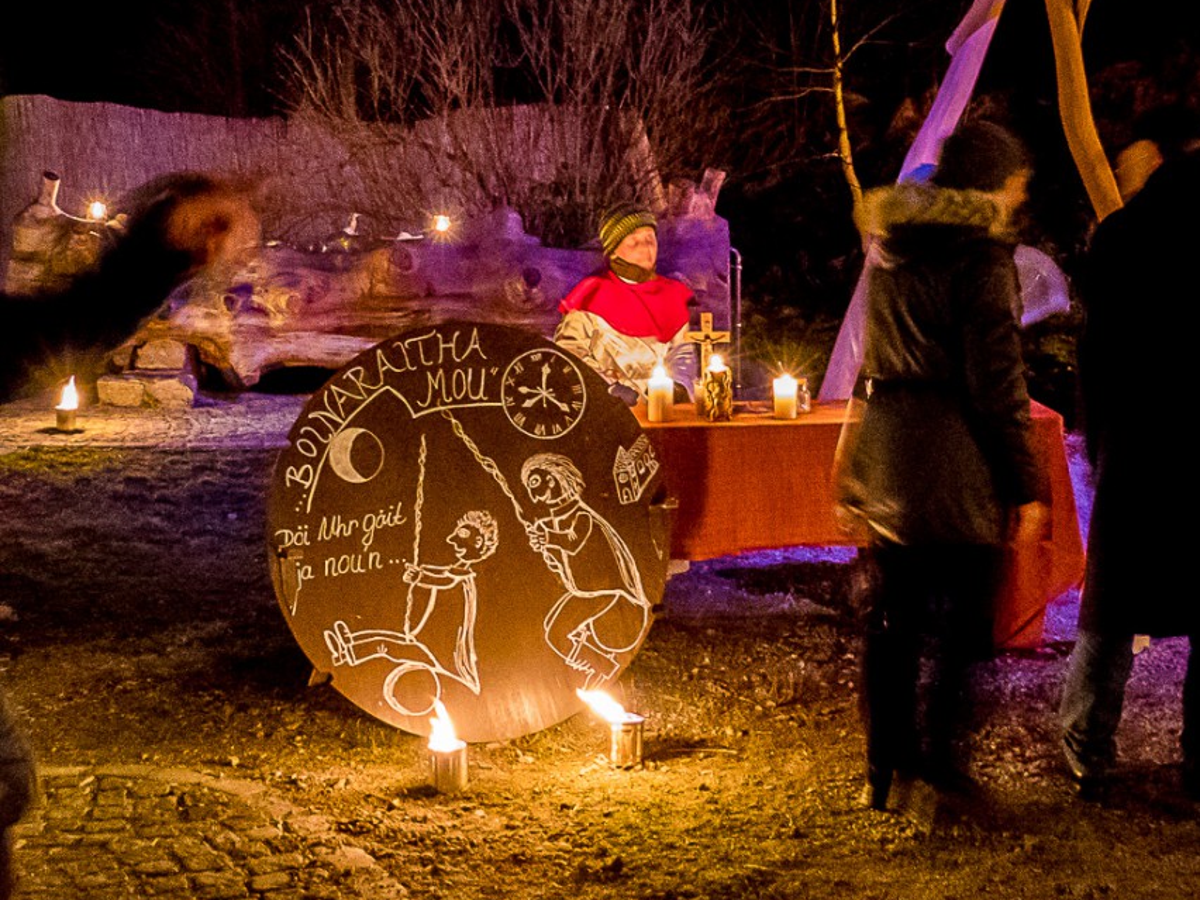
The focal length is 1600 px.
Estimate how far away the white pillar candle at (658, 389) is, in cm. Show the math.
Endpoints: (659, 364), (659, 422)
True size ~ 22.8 cm
Apparent size = 422 - 364 = 58 px
Distance = focal length * true size / apparent size = 1600 * 22.8 / 58 = 629.0 cm
